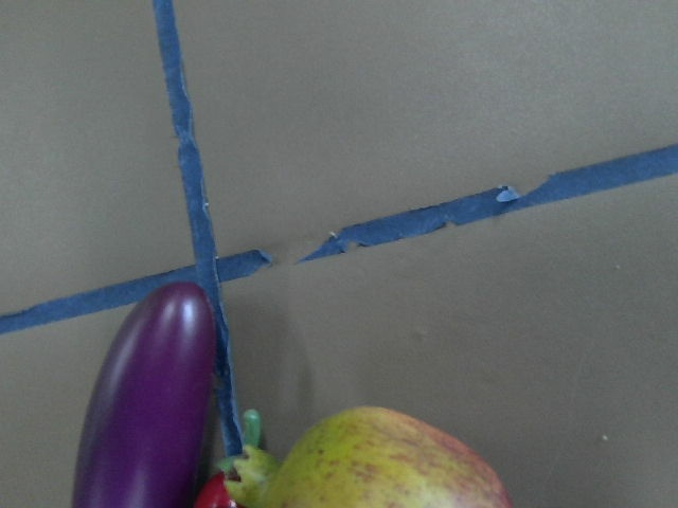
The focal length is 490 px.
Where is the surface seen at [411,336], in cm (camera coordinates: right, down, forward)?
(2.7, 3.1, 18.4)

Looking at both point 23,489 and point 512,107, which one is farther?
point 23,489

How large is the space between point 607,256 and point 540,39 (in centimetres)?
8.5

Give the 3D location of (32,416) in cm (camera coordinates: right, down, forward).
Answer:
(-13.8, 7.4, 21.9)

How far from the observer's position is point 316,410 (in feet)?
0.620

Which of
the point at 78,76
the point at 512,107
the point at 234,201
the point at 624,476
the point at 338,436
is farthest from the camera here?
the point at 78,76

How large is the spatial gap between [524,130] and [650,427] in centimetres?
11.1

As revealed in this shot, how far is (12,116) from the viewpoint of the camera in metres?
0.242

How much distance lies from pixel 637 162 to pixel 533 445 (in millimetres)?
106

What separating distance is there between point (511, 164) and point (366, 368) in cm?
9.4

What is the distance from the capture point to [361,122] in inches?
7.81

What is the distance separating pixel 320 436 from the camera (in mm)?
140

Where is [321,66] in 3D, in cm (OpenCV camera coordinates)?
(-0.8, -7.8, 20.6)

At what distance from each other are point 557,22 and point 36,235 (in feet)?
0.797

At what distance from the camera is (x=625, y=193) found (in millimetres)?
172

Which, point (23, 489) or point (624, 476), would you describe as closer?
point (624, 476)

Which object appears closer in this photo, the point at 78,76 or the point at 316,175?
the point at 316,175

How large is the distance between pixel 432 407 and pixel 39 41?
0.254 metres

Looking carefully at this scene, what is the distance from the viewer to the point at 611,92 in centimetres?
17.7

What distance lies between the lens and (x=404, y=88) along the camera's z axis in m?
0.196

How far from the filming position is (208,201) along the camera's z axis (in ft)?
0.691

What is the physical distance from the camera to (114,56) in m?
0.231

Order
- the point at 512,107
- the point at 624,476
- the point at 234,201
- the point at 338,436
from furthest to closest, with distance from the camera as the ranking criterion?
the point at 234,201 > the point at 512,107 > the point at 624,476 > the point at 338,436
